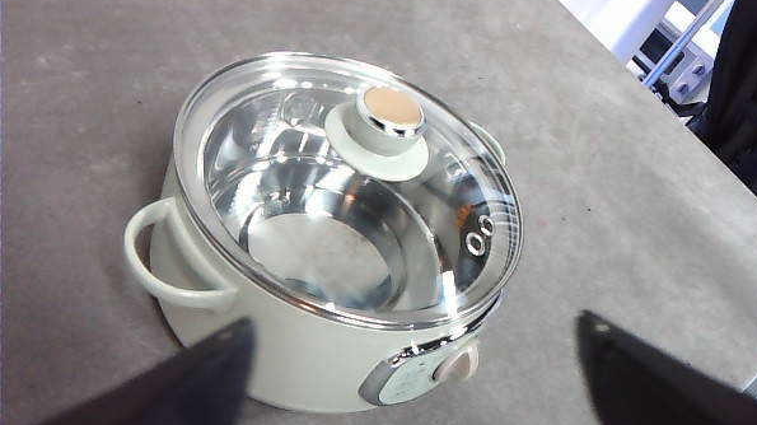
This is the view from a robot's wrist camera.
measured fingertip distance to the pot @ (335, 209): 15 inches
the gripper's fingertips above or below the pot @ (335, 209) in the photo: below
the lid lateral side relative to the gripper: left
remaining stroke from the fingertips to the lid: 14 inches
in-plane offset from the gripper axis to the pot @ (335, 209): left by 3 inches, then down by 4 inches
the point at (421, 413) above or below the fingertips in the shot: below
